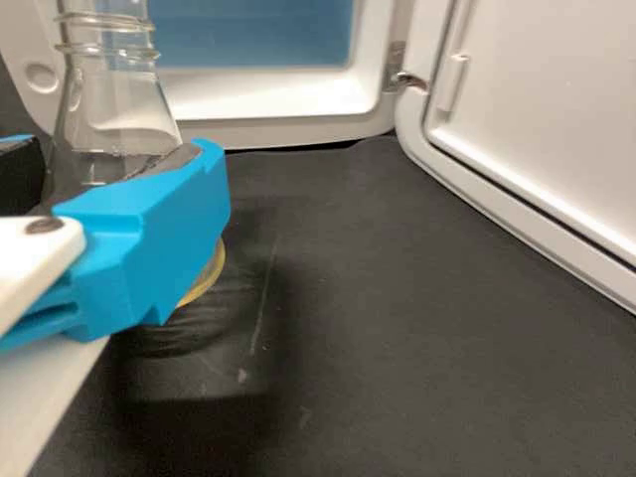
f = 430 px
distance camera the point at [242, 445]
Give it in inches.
Roughly 7.0 in from the viewpoint.
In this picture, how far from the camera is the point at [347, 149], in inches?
Depth: 13.3 in.
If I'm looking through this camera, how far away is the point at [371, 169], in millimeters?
Around 320 mm.
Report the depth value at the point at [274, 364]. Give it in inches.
Close to 8.1 in.
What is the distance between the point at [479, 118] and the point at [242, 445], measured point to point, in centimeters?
Approximately 22.5 cm.
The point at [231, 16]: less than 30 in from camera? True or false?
True.
